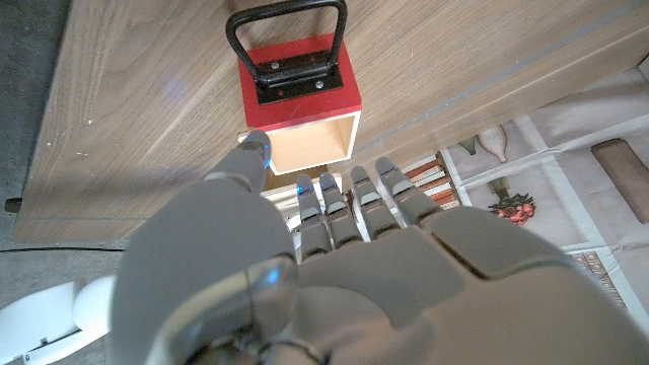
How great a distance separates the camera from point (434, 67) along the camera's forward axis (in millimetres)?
335

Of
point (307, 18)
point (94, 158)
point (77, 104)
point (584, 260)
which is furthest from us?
point (584, 260)

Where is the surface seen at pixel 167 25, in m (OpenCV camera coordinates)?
(-0.135, -0.133, 0.200)

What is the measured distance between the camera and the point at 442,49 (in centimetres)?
30.6

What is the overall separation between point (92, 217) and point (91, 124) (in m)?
0.383

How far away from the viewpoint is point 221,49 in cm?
23.1

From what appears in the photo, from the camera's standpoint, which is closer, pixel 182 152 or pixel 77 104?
pixel 77 104

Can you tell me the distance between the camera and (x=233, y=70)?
257 mm

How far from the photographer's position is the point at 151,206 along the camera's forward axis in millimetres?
553

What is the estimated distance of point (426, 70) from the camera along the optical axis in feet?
1.106

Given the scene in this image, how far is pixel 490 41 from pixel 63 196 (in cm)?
74.8

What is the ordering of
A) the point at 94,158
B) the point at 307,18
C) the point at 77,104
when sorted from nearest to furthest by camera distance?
the point at 307,18 < the point at 77,104 < the point at 94,158

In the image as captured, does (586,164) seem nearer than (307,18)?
No

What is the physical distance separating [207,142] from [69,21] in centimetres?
19.6

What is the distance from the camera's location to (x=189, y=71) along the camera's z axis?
245mm

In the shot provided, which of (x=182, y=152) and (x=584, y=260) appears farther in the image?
(x=584, y=260)

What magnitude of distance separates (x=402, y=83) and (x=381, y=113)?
6.9 cm

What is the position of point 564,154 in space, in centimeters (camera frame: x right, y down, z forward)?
(57.6, -7.4, 53.1)

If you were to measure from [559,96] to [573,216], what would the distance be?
0.852ft

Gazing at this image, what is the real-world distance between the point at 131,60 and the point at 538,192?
0.800 meters

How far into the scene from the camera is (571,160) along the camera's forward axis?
0.522 meters

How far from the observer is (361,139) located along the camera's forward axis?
0.495 metres

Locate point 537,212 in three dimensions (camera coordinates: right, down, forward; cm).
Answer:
(53.0, 5.3, 54.7)
